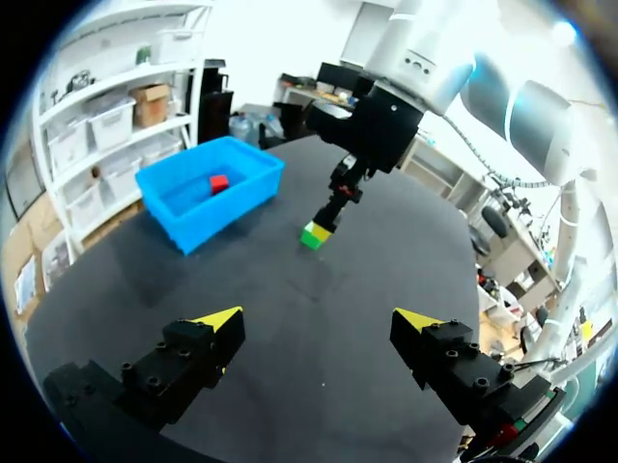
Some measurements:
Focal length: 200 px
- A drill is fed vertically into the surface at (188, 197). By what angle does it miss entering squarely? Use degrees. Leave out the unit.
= 2
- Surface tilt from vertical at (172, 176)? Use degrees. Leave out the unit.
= 4
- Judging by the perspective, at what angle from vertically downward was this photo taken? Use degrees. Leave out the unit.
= 47
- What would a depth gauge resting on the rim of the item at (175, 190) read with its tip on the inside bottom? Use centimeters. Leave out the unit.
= 6.8
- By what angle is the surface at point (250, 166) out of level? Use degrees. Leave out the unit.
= 89
